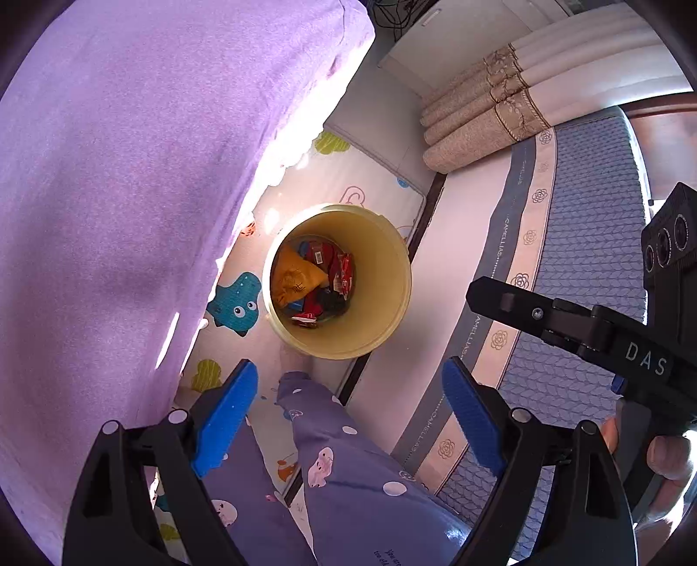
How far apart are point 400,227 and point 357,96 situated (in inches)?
19.56

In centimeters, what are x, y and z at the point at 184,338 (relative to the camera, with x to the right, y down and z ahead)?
(-21.9, 6.3, 30.4)

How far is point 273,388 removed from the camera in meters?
0.705

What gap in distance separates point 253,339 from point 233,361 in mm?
84

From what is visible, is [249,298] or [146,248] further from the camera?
[249,298]

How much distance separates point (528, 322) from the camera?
0.100 m

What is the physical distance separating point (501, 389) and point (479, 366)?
6.3 cm

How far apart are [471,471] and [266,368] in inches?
22.54

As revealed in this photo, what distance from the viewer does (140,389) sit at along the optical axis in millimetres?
185

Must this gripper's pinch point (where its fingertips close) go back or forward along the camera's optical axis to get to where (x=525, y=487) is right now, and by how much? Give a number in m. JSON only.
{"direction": "back", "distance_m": 0.088}

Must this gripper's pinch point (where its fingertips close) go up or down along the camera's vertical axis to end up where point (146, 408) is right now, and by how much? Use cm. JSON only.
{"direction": "down", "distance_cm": 9.7}

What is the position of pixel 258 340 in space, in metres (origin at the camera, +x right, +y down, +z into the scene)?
(-0.245, 0.133, 0.685)

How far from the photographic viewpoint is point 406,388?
1.810 ft

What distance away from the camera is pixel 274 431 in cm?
71.0

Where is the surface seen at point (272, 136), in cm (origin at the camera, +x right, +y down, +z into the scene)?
(-8.3, -16.4, 24.2)

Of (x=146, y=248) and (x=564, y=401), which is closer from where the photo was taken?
(x=146, y=248)

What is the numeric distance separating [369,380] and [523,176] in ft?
2.097

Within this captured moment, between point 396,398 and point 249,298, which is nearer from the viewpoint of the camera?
point 396,398

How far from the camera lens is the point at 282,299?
2.047ft

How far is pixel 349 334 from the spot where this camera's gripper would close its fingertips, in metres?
0.460

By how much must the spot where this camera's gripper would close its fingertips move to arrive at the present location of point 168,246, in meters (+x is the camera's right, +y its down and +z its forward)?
(-0.140, -0.069, 0.041)

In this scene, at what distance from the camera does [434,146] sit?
28.83 inches

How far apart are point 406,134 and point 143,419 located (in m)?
1.035

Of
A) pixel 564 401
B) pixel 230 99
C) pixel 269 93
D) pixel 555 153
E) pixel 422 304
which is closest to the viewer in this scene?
pixel 230 99

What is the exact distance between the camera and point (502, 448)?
0.202 feet

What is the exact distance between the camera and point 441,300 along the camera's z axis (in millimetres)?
590

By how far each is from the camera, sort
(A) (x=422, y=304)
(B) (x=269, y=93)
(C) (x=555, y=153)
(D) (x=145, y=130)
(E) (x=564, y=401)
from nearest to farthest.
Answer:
(D) (x=145, y=130) < (B) (x=269, y=93) < (E) (x=564, y=401) < (C) (x=555, y=153) < (A) (x=422, y=304)
